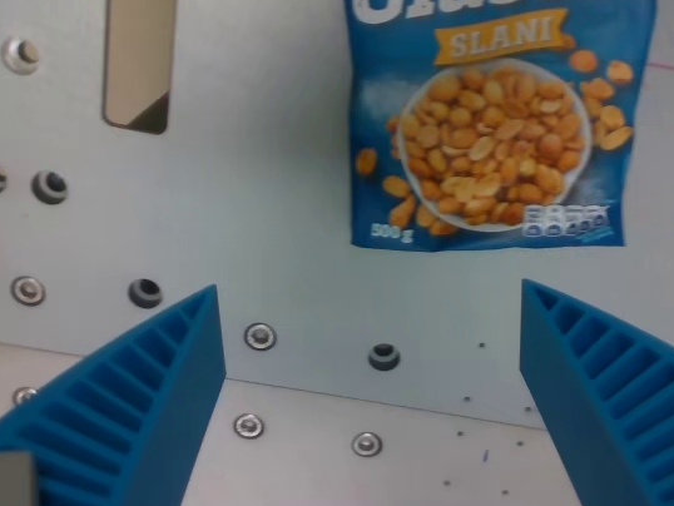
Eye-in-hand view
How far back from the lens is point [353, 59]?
The scene depth at point [353, 59] is 34.6 cm.

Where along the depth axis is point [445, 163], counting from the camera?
The camera sees point [445, 163] at a depth of 35.9 cm.

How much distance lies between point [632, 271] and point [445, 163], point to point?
Point [445, 163] lies at a distance from point [632, 271] of about 12.8 cm.

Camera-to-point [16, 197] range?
The depth of point [16, 197] is 39.8 cm.

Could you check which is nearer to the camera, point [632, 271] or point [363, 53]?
Looking at point [632, 271] and point [363, 53], the camera sits closer to point [363, 53].

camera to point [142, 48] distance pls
Point [142, 48] is at a depth of 36.7 cm.

